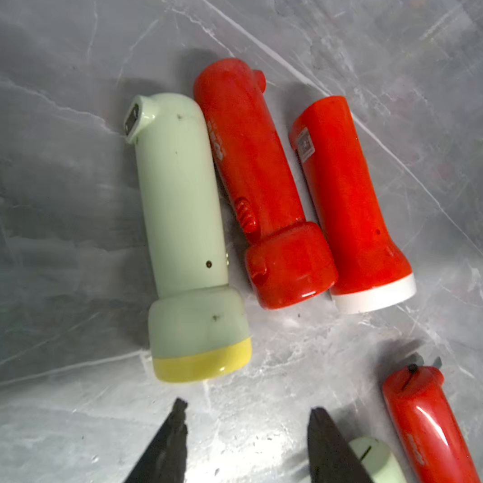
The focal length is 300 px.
From fingertips to the pale green plastic flashlight @ (x=196, y=319), what's the distance? Report lengths in millimeters.

44 mm

